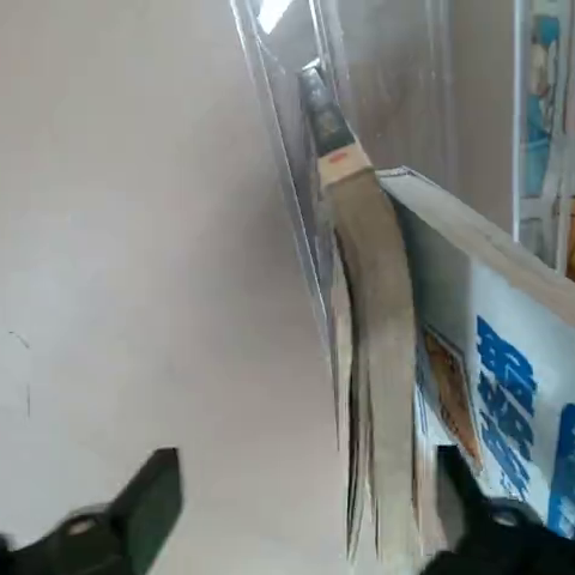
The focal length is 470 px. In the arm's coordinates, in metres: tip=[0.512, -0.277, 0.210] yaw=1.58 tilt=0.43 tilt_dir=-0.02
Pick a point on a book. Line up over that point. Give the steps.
Book: at (373, 395)
Going straight down, the gripper lands at: (329, 217)
Gap right in the image ≈ 0.020 m
Gap up in the image ≈ 0.019 m (measured parallel to the ground, though from here the point appears below the landing spot)
Image right, in the arm's axes = (cos(yaw), sin(yaw)) = (cos(1.58), sin(1.58)) = (-0.009, 1.000)
Image up, in the arm's axes = (-sin(yaw), cos(yaw)) = (-1.000, -0.009)
Move = gap right * image right + gap up * image up = 0.020 * (-0.009, 1.000) + 0.019 * (-1.000, -0.009) = (-0.019, 0.020) m
Target = tip + move = (0.512, -0.277) + (-0.019, 0.020) = (0.493, -0.257) m
Distance to move = sqrt((-0.019)^2 + 0.020^2) = 0.028 m
Already lined up (within 0.02 m)? 0.028 >= 0.02, so no
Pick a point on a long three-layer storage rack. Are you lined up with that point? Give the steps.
Long three-layer storage rack: at (300, 156)
Going straight down, the gripper lands at: (329, 217)
Gap right in the image ≈ -0.019 m
Gap up in the image ≈ 0.044 m
Image right, in the arm's axes = (cos(yaw), sin(yaw)) = (cos(1.58), sin(1.58)) = (-0.009, 1.000)
Image up, in the arm's axes = (-sin(yaw), cos(yaw)) = (-1.000, -0.009)
Move = gap right * image right + gap up * image up = -0.019 * (-0.009, 1.000) + 0.044 * (-1.000, -0.009) = (-0.044, -0.019) m
Target = tip + move = (0.512, -0.277) + (-0.044, -0.019) = (0.468, -0.296) m
Distance to move = sqrt((-0.044)^2 + (-0.019)^2) = 0.048 m
Lined up (within 0.02 m)? 0.048 >= 0.02, so no
